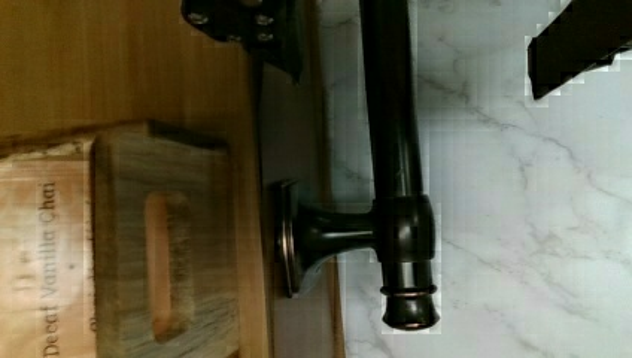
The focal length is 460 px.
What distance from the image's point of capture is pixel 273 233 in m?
0.184

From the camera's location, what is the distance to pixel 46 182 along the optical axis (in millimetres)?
135

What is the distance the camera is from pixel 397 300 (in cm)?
19.5

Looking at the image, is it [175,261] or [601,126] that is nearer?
[175,261]

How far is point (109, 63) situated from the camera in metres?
0.183

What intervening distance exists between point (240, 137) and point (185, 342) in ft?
0.236

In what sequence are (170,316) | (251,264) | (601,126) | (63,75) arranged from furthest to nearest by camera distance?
1. (601,126)
2. (63,75)
3. (251,264)
4. (170,316)

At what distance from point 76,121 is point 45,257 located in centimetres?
7.0

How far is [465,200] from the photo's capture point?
0.887 ft

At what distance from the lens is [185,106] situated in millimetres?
173

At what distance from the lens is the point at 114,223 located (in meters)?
0.108

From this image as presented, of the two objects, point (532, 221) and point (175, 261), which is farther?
point (532, 221)

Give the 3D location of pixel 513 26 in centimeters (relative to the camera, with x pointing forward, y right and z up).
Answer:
(26.7, 11.0, 8.6)

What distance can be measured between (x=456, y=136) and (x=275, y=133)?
12.6 centimetres

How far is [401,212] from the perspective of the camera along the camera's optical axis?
194 millimetres

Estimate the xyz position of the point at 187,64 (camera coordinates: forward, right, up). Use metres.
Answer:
(0.174, -0.051, 0.041)

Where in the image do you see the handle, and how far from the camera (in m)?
[395, 149], 0.198 m

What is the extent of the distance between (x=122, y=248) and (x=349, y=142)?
0.637 ft

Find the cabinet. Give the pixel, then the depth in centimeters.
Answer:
(112,67), 18.2 centimeters
